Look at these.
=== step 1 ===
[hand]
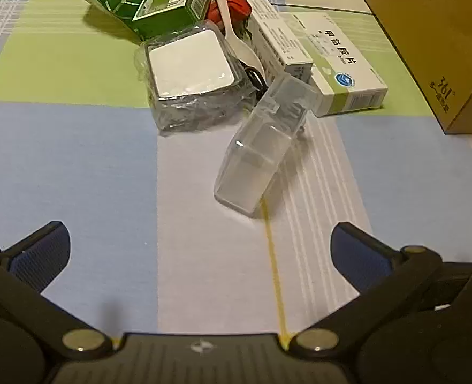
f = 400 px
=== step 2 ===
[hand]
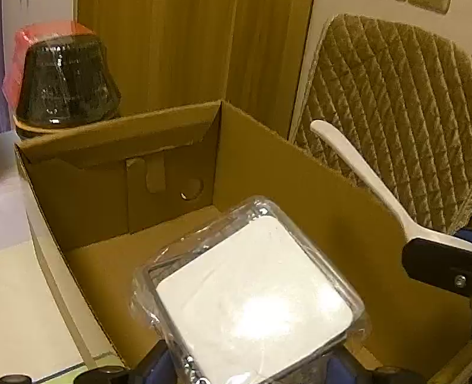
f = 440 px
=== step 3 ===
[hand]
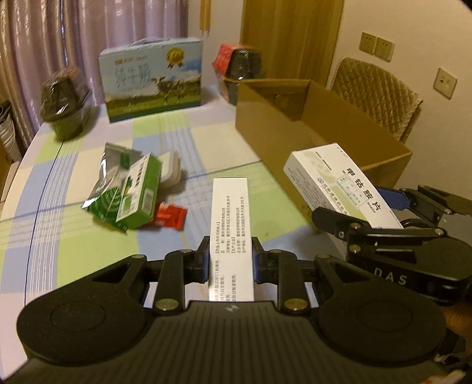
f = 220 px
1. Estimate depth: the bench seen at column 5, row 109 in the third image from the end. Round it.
26 cm
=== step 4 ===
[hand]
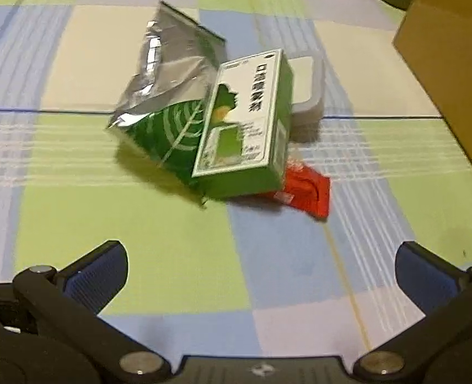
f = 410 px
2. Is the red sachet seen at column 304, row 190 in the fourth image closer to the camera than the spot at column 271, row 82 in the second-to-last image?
Yep
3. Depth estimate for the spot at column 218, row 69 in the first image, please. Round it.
27 cm
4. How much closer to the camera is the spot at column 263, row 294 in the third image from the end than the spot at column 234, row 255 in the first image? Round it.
10 cm
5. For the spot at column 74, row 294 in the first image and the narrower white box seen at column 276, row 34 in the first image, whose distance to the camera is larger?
The narrower white box seen at column 276, row 34 in the first image
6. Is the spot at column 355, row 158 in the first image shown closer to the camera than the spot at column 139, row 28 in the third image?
Yep
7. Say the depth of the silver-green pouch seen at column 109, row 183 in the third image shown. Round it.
31 cm
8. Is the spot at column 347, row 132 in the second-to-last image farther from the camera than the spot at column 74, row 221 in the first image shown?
Yep
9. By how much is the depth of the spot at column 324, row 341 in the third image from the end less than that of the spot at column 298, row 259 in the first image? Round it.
11 cm
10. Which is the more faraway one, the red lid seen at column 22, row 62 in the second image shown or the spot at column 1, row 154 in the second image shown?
The spot at column 1, row 154 in the second image shown
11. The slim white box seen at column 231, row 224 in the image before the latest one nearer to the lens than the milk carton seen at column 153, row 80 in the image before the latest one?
Yep
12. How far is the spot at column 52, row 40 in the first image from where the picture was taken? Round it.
31 cm
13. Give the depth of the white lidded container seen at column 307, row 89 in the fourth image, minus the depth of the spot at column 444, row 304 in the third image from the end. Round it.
4 cm
